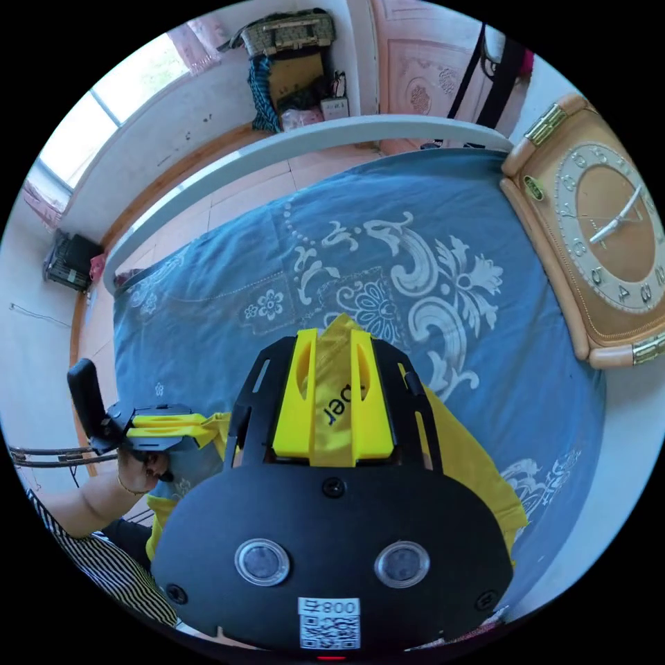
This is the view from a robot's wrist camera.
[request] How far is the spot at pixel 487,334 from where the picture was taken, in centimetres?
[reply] 25
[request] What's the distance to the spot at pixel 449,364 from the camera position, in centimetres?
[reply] 25
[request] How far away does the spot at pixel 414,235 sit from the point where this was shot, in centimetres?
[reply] 29
